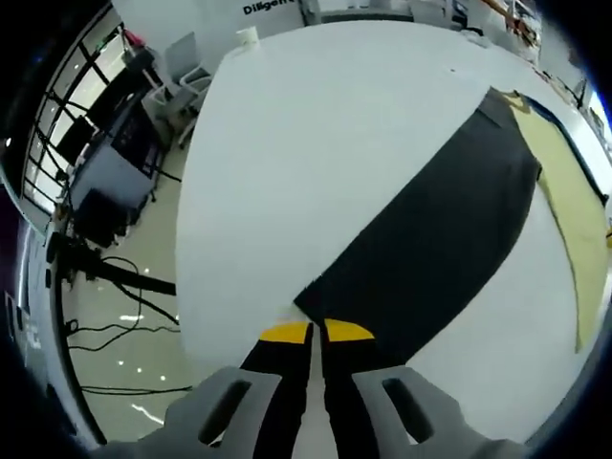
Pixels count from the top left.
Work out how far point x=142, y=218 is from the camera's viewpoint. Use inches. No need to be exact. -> Roughly 54 inches from the viewpoint.
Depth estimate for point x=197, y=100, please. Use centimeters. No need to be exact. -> It's 123 centimeters away.
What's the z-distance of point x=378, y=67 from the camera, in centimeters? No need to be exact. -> It's roughly 26 centimeters from the lens.
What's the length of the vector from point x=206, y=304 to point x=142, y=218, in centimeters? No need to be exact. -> Approximately 187 centimeters.
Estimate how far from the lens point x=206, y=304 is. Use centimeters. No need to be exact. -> About 16 centimeters from the camera.
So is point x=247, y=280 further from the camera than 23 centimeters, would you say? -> no
